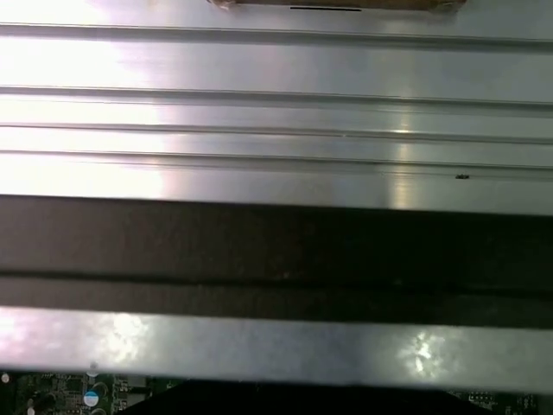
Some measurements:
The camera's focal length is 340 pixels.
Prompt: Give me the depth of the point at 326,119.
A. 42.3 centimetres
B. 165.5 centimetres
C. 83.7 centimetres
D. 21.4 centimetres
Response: D

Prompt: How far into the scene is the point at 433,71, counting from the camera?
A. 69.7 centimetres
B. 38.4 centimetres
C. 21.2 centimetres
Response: C

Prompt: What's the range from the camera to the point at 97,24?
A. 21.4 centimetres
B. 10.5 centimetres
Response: A

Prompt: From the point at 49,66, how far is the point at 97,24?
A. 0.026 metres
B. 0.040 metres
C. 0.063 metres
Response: B

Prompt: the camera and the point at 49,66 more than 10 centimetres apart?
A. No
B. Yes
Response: B

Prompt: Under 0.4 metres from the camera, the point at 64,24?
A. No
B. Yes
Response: B

